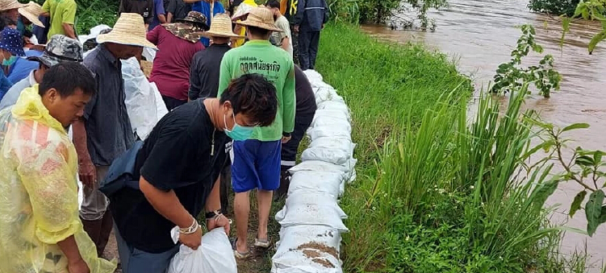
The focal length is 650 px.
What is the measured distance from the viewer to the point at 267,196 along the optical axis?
384cm

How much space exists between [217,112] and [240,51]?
1.48 metres

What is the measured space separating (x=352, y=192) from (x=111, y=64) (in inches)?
78.5

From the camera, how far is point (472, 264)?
11.6 ft

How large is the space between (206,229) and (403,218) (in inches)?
46.3

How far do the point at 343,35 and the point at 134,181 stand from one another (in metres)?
9.11

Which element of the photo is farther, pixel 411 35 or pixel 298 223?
pixel 411 35

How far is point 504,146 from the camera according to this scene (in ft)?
12.8

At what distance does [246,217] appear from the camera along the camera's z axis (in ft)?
12.3

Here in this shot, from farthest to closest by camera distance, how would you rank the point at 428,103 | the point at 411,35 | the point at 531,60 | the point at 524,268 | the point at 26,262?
the point at 411,35
the point at 531,60
the point at 428,103
the point at 524,268
the point at 26,262

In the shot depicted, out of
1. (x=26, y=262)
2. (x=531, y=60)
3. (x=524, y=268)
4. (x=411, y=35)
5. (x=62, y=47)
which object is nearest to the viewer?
(x=26, y=262)

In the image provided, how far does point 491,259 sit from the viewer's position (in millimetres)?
3611

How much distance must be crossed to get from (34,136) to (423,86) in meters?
6.28

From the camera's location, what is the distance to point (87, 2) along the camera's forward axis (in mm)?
9519

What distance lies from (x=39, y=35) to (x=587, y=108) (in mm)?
7645

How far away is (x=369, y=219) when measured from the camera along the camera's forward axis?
3909 millimetres

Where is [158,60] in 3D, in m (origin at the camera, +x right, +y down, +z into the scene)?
(-1.01, -0.53, 4.50)

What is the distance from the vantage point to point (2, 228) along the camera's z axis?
212 cm

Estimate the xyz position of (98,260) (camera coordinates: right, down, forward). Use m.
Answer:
(-0.74, 0.45, 2.33)

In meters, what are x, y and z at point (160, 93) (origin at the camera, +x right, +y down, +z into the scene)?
(-0.99, -0.30, 4.47)

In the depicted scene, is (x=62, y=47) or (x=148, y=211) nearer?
(x=148, y=211)

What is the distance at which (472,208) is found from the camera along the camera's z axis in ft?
12.5

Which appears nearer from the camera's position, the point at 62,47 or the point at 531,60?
the point at 62,47
